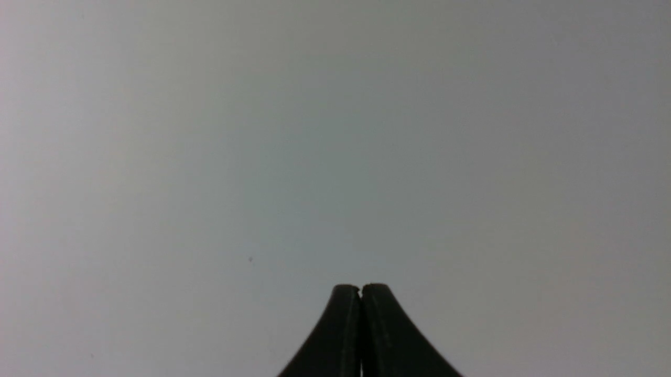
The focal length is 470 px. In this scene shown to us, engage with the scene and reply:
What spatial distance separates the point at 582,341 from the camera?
13.09 inches

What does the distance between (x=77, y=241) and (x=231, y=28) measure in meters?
0.191

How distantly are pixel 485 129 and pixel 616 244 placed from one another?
0.120 meters

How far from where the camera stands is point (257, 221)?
1.115 ft

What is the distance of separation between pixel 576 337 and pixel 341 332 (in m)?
0.300

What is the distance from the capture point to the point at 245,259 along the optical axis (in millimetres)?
342

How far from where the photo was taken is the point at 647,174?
323mm

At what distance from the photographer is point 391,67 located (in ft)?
1.071

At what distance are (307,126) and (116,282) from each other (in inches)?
7.15

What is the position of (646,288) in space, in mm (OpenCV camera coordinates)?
(207, 63, 329)

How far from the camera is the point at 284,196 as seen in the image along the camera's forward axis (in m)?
0.337

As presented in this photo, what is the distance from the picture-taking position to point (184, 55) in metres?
0.335

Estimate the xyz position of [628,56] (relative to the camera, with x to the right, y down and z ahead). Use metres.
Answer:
(0.189, -0.094, 0.318)

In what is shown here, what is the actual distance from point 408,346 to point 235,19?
0.988ft

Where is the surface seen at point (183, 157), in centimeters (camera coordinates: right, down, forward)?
(-11.6, -2.8, 34.0)

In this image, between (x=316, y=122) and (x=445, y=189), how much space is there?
10.1cm

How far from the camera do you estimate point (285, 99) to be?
0.332 meters

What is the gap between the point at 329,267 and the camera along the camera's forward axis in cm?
33.9
